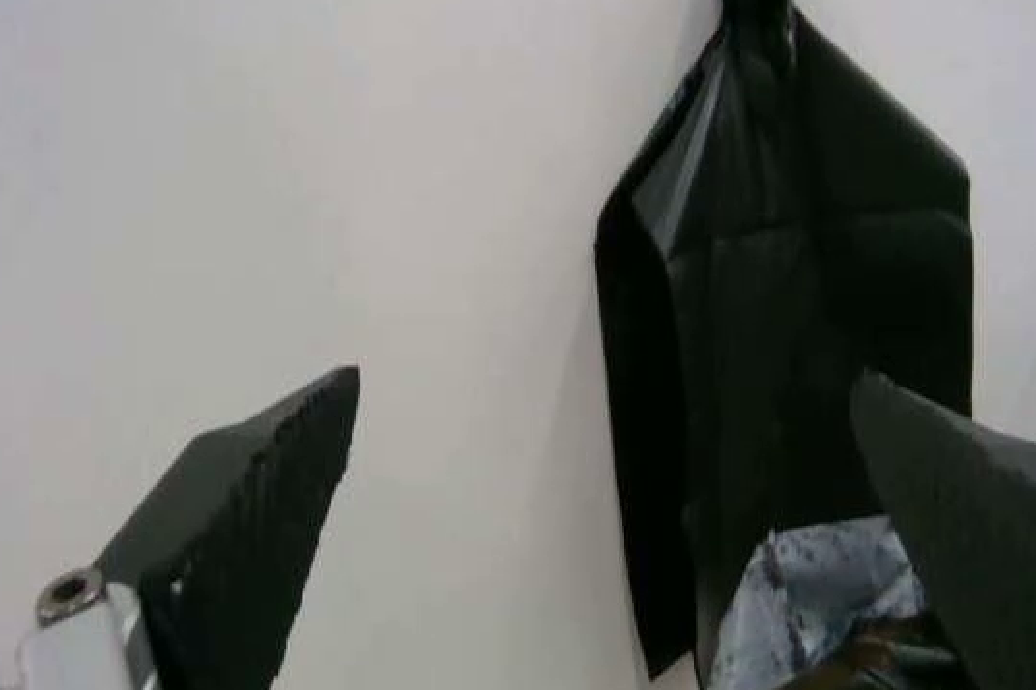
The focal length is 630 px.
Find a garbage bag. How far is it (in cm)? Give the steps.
Pixel: (783, 236)
Opposite edges: (600, 308), (971, 286)
Size in pixels = √((971 − 600)² + (308 − 286)²) = 372 px
True size ≈ 28.7 cm
Distance from the camera = focal length × true size / size in pixels = 630 × 28.7 / 372 = 48.6 cm
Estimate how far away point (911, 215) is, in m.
0.467
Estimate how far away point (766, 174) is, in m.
0.455
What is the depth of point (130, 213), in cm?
33.1
